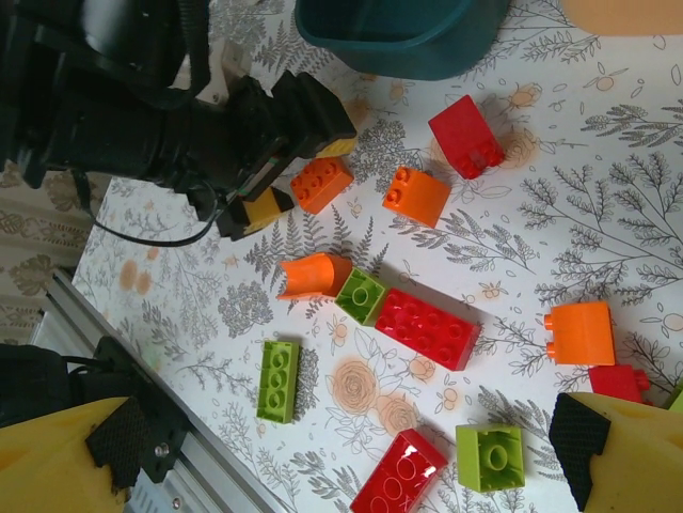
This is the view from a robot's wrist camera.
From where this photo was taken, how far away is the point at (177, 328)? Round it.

45 cm

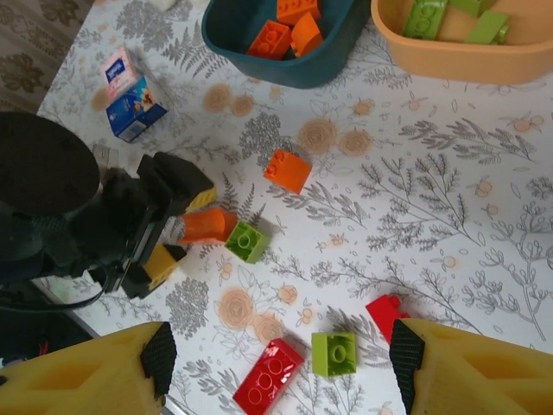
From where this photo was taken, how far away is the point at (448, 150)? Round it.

30 cm

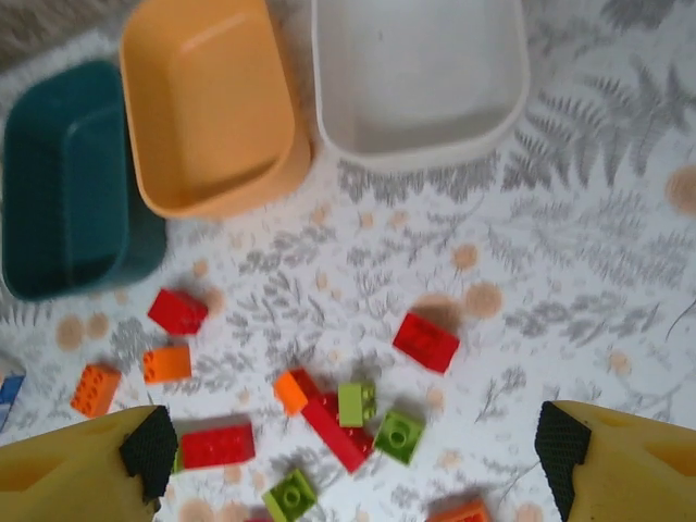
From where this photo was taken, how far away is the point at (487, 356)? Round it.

34 cm

